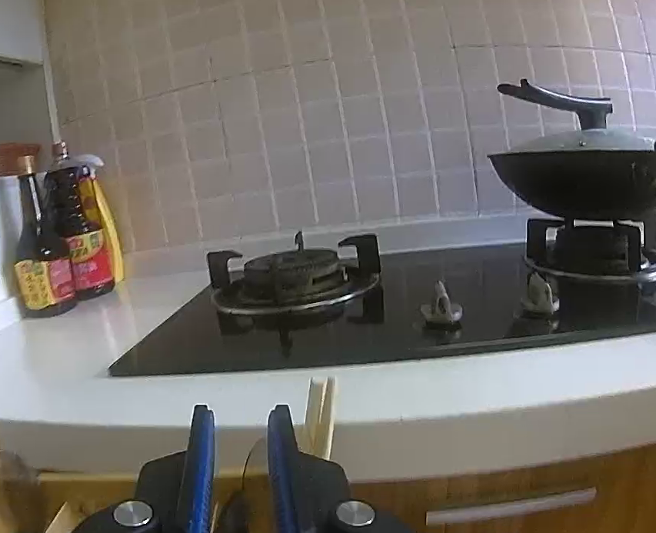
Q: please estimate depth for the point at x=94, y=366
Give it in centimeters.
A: about 43.3 centimeters
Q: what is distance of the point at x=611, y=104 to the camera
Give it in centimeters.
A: about 54.3 centimeters
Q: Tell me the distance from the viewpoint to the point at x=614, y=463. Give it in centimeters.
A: about 30.4 centimeters
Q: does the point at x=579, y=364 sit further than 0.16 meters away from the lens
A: yes
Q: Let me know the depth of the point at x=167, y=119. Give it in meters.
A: about 0.855 meters
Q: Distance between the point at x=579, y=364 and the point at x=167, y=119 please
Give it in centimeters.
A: about 81.3 centimeters
